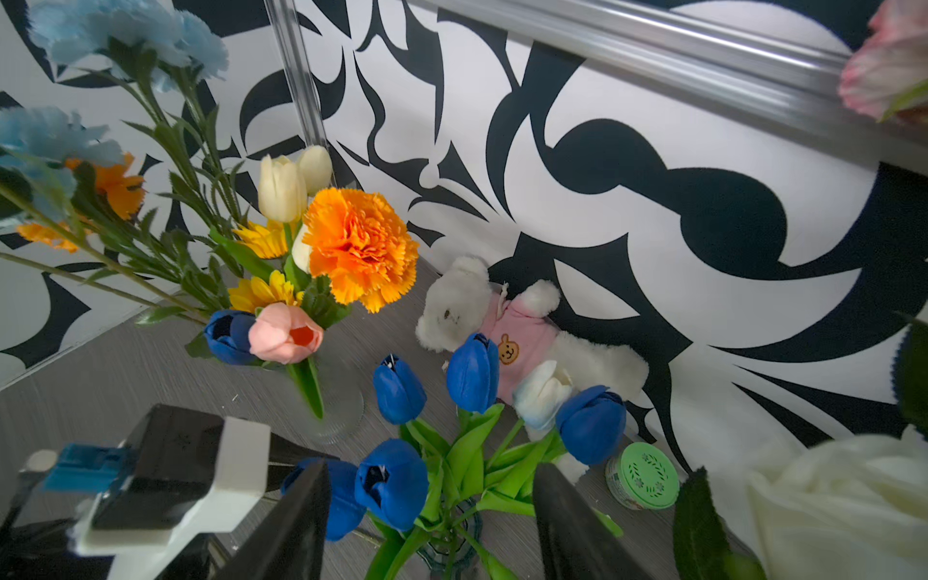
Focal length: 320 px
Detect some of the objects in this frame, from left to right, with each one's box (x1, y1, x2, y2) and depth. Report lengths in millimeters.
1. blue tulip: [203, 310, 256, 365], 200 mm
2. yellow flower: [229, 271, 304, 313], 283 mm
3. yellow flower: [233, 220, 300, 260], 272 mm
4. pink flower: [248, 303, 324, 364], 175 mm
5. white tulip: [258, 156, 308, 223], 233 mm
6. orange carnation flower: [303, 188, 418, 313], 189 mm
7. blue tulip: [354, 439, 429, 532], 139 mm
8. blue tulip: [374, 354, 427, 425], 210 mm
9. white teddy bear: [416, 256, 649, 483], 434 mm
10. blue tulip: [446, 333, 499, 413], 188 mm
11. white tulip: [513, 361, 573, 430], 213 mm
12. blue tulip: [556, 386, 626, 465], 182 mm
13. green lid jar: [606, 442, 680, 510], 389 mm

